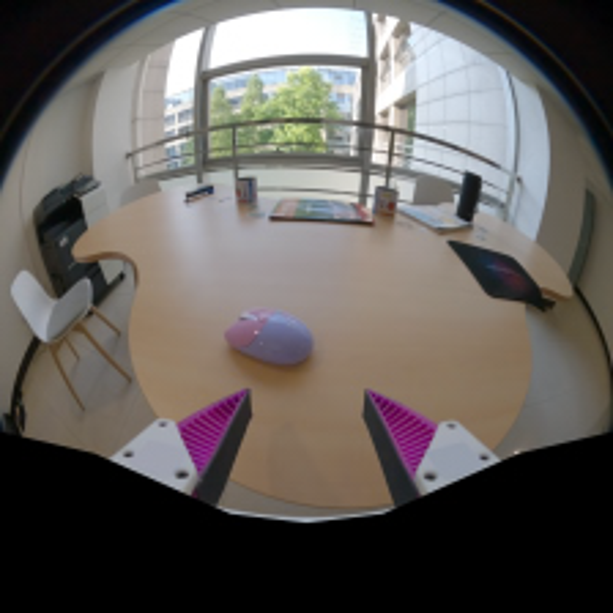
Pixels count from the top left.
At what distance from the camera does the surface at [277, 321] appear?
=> Estimated at 254 mm.
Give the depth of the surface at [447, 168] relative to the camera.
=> It's about 1538 mm away.
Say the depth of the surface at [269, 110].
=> Roughly 1461 mm from the viewpoint.
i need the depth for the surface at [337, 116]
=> Looks like 1461 mm.
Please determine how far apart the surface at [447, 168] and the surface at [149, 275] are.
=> Estimated: 2214 mm.
